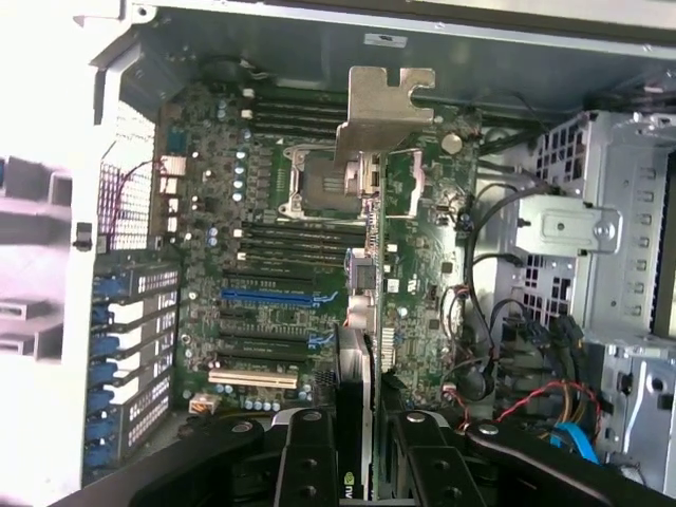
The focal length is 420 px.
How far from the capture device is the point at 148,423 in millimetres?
357

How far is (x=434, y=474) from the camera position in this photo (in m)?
0.079

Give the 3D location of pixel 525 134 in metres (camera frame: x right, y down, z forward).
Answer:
(0.194, -0.127, 0.425)

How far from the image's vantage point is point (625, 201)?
33.9 cm

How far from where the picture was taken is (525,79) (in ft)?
1.104

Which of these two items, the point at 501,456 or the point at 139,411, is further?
the point at 139,411

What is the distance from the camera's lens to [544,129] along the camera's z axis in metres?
0.413

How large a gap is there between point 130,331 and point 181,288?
0.104m

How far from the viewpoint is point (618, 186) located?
0.338m

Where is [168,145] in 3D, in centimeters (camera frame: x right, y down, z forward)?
(-16.1, -10.8, 39.4)

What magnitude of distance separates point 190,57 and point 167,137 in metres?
0.080

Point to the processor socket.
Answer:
(323, 181)

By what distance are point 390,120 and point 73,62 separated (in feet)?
1.483

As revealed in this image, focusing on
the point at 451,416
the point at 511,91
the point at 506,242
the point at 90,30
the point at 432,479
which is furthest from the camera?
the point at 506,242

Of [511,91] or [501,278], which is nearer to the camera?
[511,91]

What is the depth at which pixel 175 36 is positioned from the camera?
308 mm

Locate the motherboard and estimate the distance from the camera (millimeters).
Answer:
(264, 242), 410 millimeters

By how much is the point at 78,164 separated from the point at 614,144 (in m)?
0.399

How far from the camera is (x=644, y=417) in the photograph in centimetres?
31.4
